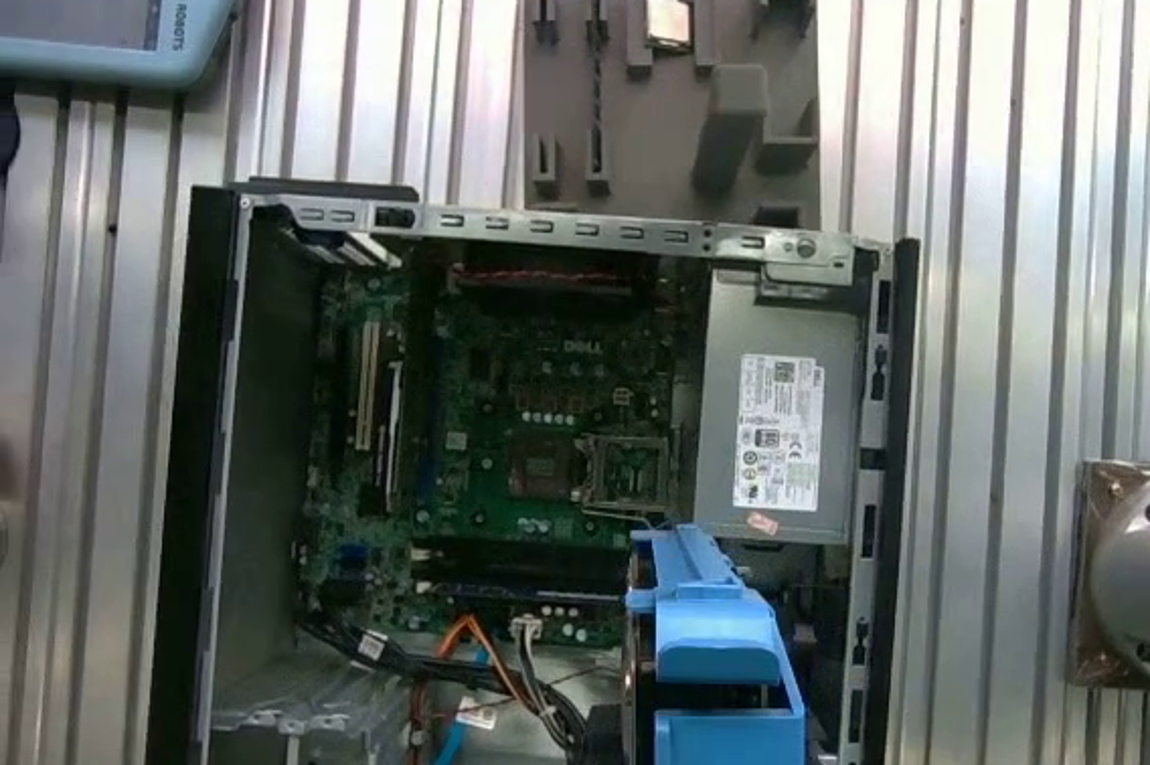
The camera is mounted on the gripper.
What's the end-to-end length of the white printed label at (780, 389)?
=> 7.7 cm
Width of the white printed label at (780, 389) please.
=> 4.2 cm
